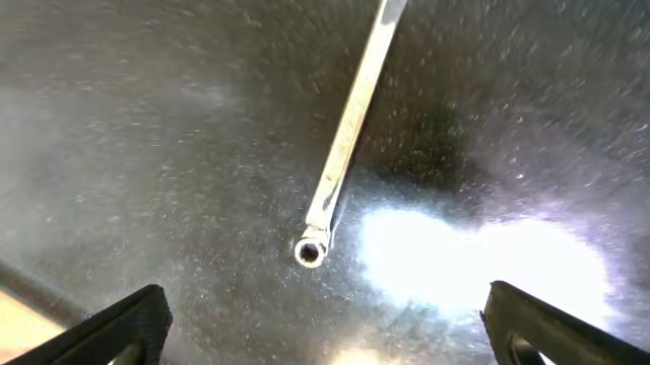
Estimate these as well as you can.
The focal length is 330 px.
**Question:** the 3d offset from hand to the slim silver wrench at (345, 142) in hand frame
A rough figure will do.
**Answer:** right: 8 millimetres, then up: 14 millimetres, then forward: 102 millimetres

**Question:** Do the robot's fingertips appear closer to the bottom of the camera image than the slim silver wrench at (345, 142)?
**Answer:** yes

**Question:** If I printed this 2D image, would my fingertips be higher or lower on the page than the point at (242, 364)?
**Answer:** higher

